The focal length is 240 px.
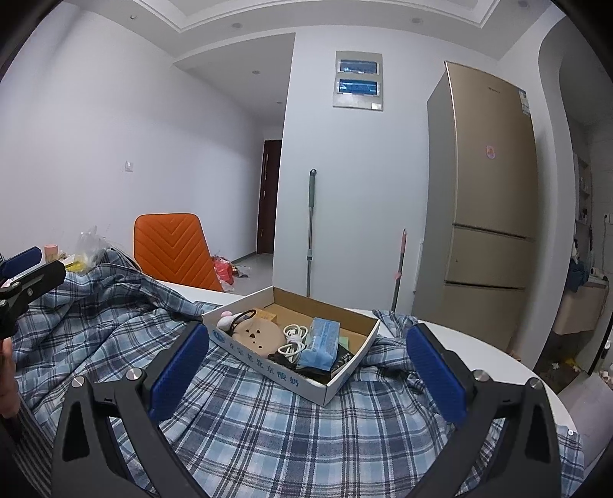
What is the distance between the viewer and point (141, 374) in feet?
0.205

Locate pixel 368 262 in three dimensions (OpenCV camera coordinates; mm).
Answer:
(393, 38, 1442)

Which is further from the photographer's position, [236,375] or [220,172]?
[220,172]

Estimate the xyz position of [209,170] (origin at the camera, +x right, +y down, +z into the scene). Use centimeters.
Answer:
(-121.7, -108.1, 266.1)

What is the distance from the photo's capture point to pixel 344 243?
1454mm

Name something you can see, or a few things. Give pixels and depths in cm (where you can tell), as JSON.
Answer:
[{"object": "orange chair", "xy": [172, 248], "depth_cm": 93.1}, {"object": "white round table", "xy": [494, 363], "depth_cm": 29.6}, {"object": "shallow cardboard box", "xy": [291, 374], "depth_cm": 25.2}, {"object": "gold fridge", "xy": [487, 214], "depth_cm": 79.0}, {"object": "blue plaid shirt", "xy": [268, 417], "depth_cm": 21.7}, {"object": "white cable", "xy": [292, 339]}]

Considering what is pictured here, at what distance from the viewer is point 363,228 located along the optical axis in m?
1.414

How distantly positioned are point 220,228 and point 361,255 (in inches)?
91.68

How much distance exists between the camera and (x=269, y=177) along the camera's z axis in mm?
4183

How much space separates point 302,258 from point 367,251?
1.376 feet

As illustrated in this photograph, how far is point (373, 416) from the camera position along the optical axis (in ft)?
0.730

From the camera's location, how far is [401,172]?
130.3 cm

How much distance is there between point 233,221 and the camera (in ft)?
11.488

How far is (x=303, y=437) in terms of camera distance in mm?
192

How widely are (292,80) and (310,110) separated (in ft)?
0.979

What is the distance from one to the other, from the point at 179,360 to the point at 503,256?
1199 millimetres

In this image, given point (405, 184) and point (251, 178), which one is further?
point (251, 178)

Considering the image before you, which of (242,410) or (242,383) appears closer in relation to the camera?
(242,410)
